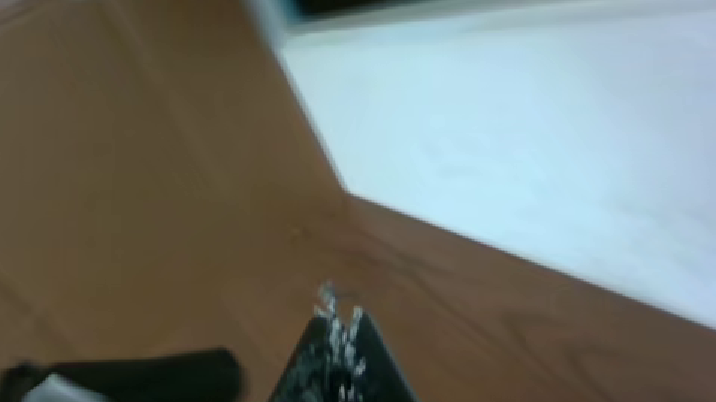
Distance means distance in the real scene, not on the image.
> Give an estimate of the distance between the spot at (488, 280) and the spot at (53, 195). A rough figure will do.
distance from the spot at (488, 280) to the spot at (53, 195) is roughly 70 cm
> Tell me if the spot at (618, 75) is farther away than the spot at (53, 195). Answer yes or no.
no
> Distance of the spot at (242, 323) relative to the spot at (618, 75)? A rough figure will do.
The real-world distance between the spot at (618, 75) and the spot at (242, 323) is approximately 69 cm.
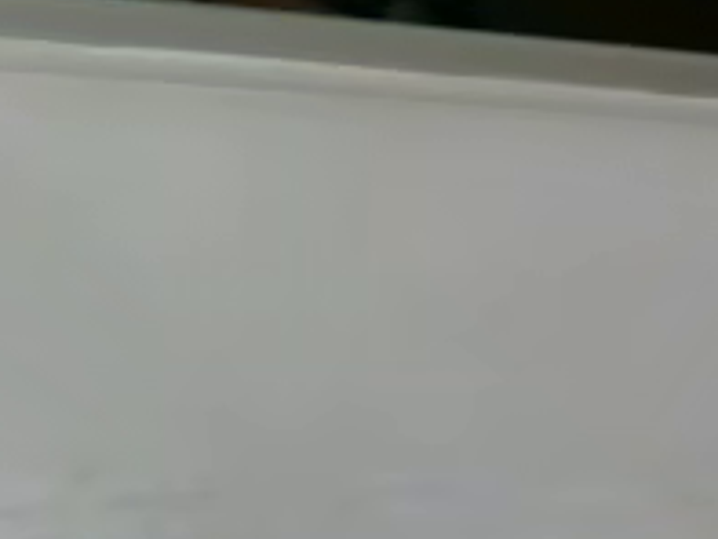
> Give an estimate of the distance between the spot at (687, 504) and the spot at (420, 260). A rough figure will do.
distance from the spot at (687, 504) to the spot at (420, 260) is roughly 27 cm
> Tell me if the spot at (92, 278) is farther away than the spot at (687, 504). Answer yes or no.
no
> Distance of the spot at (205, 475) relative to the spot at (224, 464)? A rough figure will do.
The real-world distance between the spot at (224, 464) and the spot at (205, 475) is approximately 1 cm.
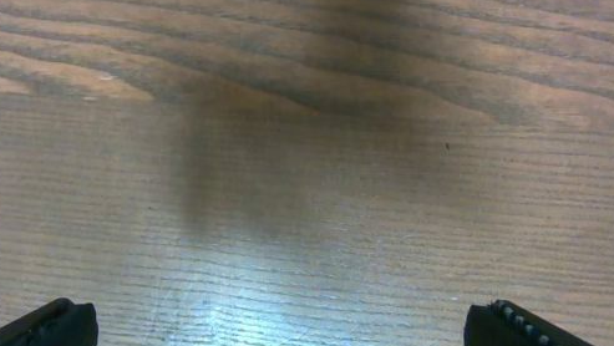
> Give an estimate of the distance between the spot at (519, 214) and the spot at (293, 178). A rough figure will do.
distance from the spot at (519, 214) to the spot at (293, 178) is roughly 11 cm
> Distance of the spot at (571, 205) relative to the spot at (343, 107)? A rough figure will do.
The real-world distance between the spot at (343, 107) and the spot at (571, 205) is approximately 12 cm.
